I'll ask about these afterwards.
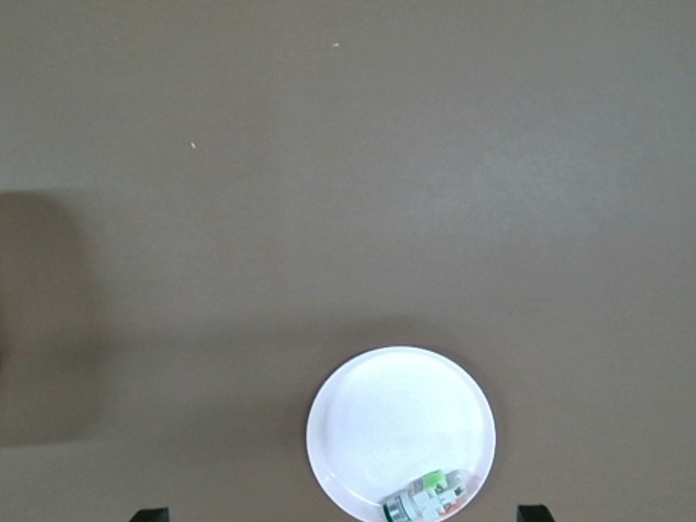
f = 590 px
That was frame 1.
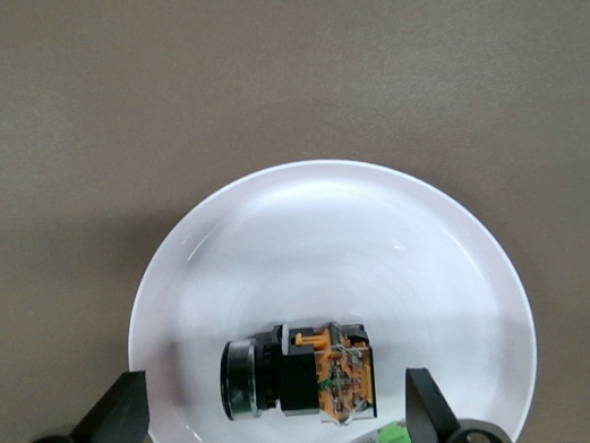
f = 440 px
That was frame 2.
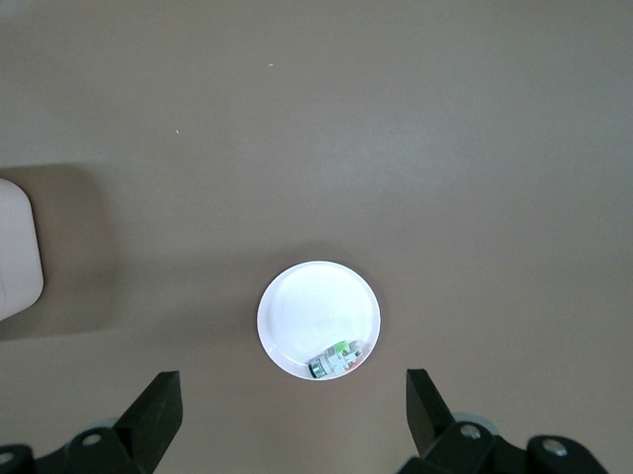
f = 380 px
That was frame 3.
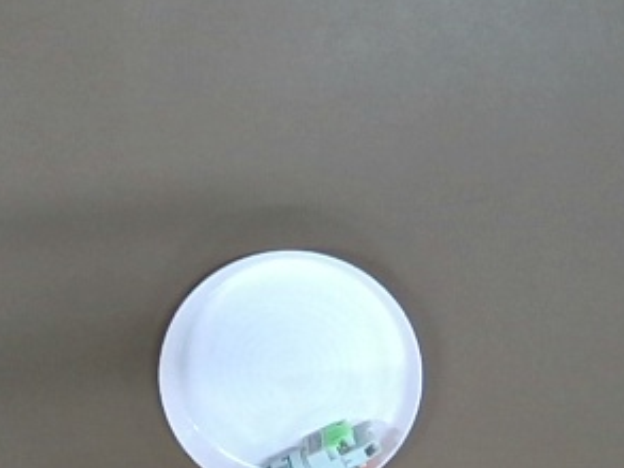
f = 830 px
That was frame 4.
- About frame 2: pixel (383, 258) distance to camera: 20.5 cm
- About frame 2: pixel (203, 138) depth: 20.8 cm
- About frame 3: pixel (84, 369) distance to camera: 59.3 cm
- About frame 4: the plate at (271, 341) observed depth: 58.7 cm
